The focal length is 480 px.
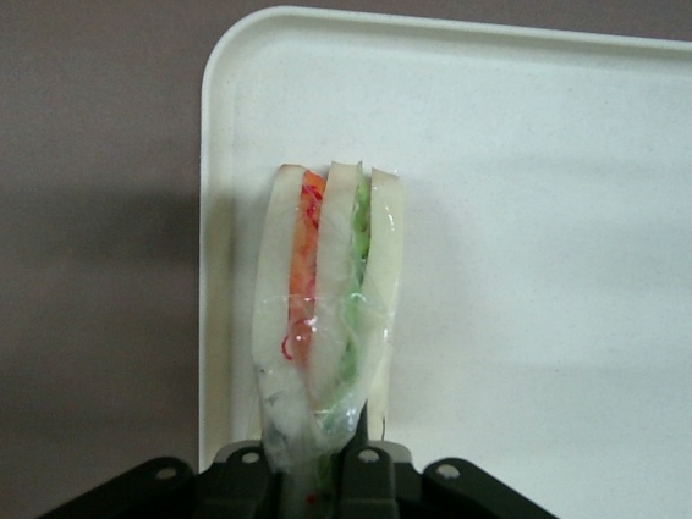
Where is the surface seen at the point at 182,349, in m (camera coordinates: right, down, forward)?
(-0.073, 0.041, 0.214)

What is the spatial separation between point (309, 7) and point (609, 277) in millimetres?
173

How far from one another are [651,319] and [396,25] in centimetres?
17.6

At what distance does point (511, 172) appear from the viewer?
0.20 meters

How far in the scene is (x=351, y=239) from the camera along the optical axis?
0.15m

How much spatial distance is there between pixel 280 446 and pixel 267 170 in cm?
11.7

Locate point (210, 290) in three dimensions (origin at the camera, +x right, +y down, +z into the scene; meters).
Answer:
(-0.058, 0.013, 0.204)

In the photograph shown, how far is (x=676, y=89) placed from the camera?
0.668ft

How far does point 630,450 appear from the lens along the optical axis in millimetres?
227

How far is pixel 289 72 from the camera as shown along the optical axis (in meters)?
0.20

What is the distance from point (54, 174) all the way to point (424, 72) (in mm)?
161

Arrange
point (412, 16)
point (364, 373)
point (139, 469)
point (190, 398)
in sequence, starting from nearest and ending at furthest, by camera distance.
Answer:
point (139, 469) → point (364, 373) → point (412, 16) → point (190, 398)

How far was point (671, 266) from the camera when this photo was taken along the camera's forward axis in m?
0.21

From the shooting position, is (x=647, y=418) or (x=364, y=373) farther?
(x=647, y=418)

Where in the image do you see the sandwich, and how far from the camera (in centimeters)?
[327, 313], 13.5 centimeters

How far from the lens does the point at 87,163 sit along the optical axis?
200 mm

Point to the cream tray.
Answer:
[552,239]

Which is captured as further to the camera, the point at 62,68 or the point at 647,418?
the point at 647,418

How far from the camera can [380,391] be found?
15.1 cm
